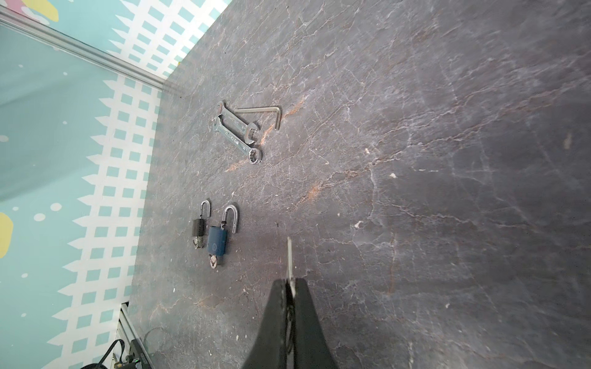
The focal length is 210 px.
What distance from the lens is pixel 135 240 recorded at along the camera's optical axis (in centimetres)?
71.6

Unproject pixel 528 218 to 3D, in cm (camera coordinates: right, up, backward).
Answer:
(13.0, -2.1, -11.3)

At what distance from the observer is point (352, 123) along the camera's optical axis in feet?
0.64

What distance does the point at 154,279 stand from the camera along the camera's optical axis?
1.635 ft

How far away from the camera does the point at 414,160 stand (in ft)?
0.51

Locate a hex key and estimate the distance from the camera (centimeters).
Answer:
[267,109], 28.1 centimeters

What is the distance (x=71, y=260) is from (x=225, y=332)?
0.64 metres

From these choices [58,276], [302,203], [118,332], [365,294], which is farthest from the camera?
[118,332]

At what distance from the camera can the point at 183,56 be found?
0.66 m

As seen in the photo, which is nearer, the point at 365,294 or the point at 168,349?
the point at 365,294

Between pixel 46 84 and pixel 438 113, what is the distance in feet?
3.07

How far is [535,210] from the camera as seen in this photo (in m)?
0.11

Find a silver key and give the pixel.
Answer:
(289, 258)

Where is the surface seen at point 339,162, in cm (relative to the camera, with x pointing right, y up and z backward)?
(4.7, 1.2, -19.7)

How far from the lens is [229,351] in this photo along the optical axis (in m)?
0.27

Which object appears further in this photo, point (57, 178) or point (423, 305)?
point (57, 178)

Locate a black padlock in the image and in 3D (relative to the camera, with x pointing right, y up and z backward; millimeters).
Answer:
(199, 228), at (-159, -83, -358)

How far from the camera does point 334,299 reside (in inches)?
7.12

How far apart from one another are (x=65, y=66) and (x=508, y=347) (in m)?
1.02

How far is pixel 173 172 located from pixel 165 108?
260mm
